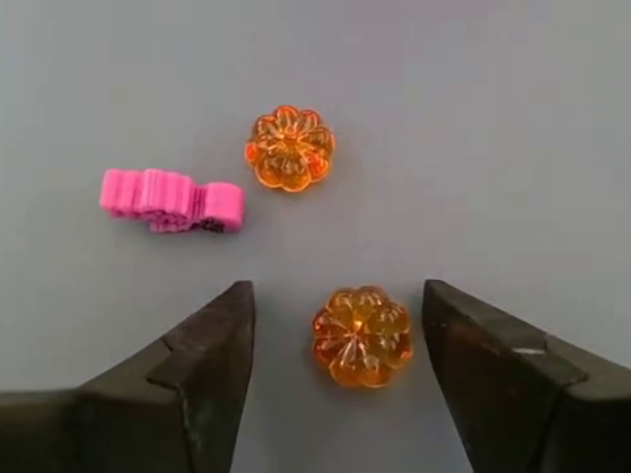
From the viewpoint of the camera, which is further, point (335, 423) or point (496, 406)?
point (335, 423)

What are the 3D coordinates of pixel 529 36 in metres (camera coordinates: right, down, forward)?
(0.066, -0.062, 0.135)

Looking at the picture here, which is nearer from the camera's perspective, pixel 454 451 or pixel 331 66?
pixel 454 451

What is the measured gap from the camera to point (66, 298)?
0.351 feet

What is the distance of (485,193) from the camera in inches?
4.74

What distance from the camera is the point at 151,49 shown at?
12.7cm

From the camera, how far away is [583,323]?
0.369 ft

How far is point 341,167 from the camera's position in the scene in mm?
120

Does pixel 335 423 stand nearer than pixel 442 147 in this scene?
Yes

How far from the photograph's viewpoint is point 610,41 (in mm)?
136

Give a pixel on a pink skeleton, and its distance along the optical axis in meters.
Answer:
[170, 199], 0.102 meters

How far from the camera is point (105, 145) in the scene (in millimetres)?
118

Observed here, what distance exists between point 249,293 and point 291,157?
0.123 ft

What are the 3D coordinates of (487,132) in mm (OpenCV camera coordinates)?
(49, -30, 125)

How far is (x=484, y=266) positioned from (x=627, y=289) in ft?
0.12

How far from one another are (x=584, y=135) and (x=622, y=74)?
0.03 metres

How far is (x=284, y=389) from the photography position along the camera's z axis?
104 mm
